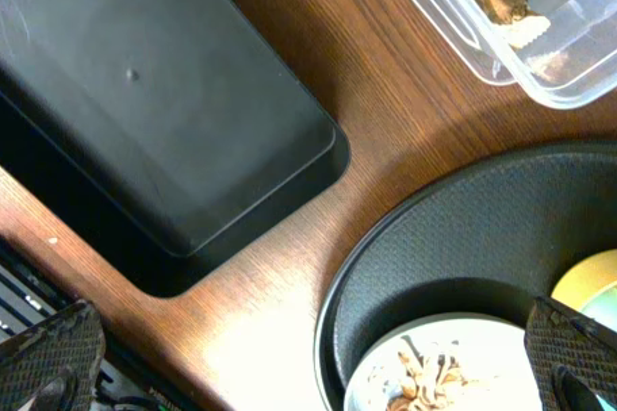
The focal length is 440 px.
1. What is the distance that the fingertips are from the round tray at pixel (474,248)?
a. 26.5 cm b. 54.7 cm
a
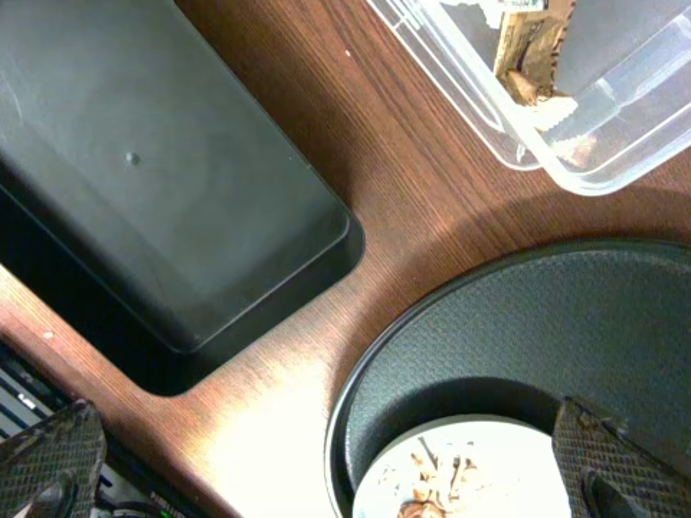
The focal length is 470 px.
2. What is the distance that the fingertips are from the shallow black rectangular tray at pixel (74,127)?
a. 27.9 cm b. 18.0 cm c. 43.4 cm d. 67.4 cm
a
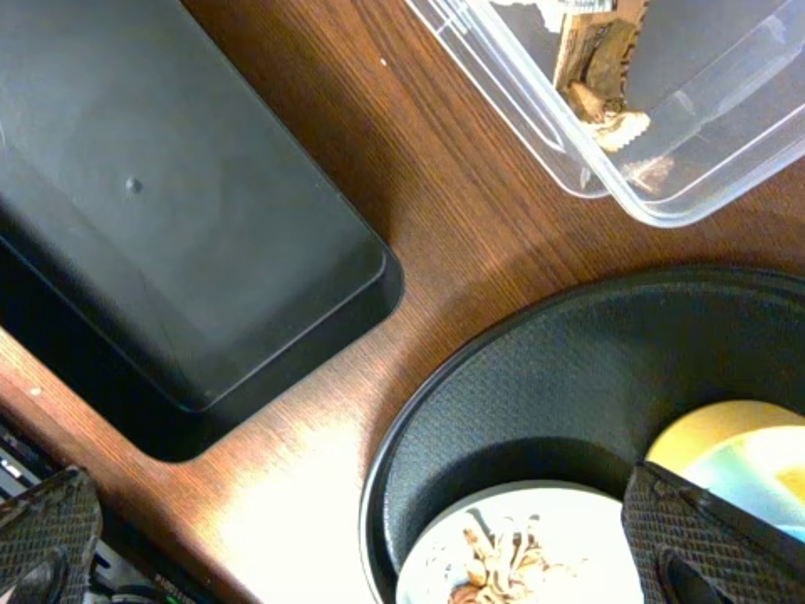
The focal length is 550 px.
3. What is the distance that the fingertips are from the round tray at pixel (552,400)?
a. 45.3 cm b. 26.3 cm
b
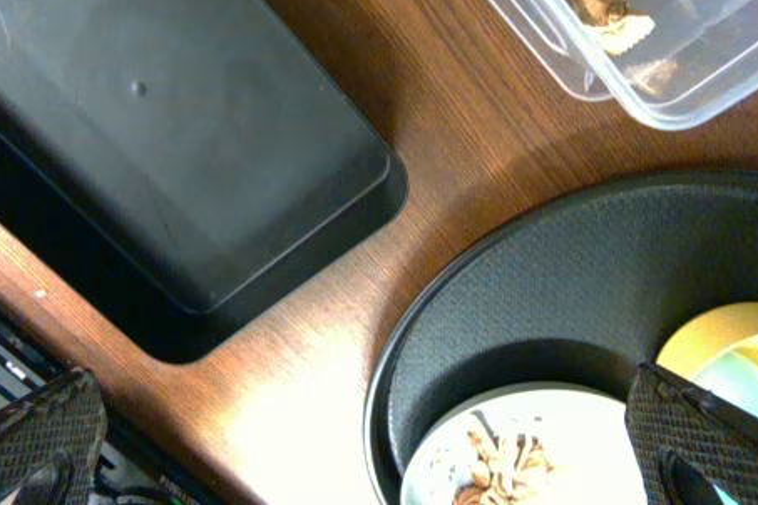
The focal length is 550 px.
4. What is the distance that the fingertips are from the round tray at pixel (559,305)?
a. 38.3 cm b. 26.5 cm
b
